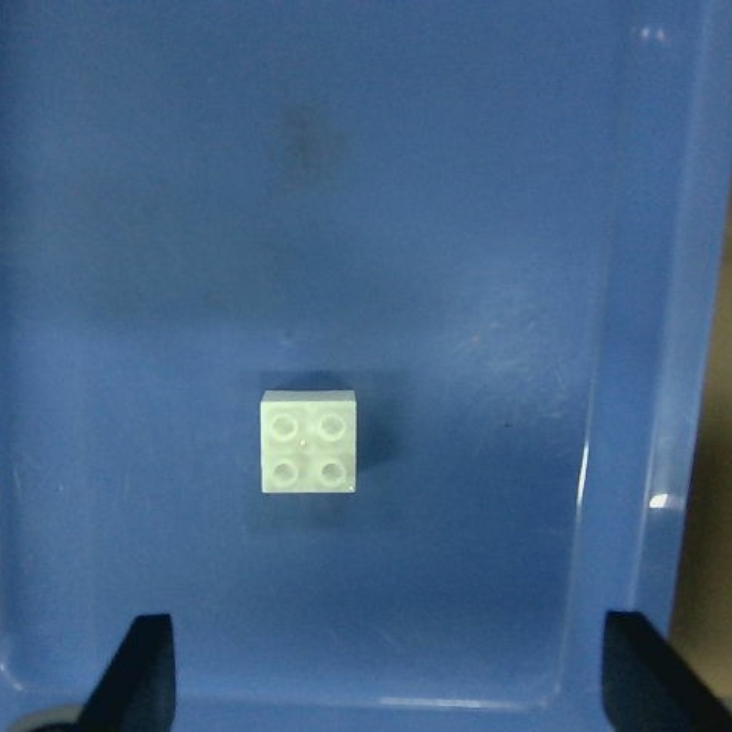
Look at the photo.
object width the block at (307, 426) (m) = 0.032
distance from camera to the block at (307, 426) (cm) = 24.2
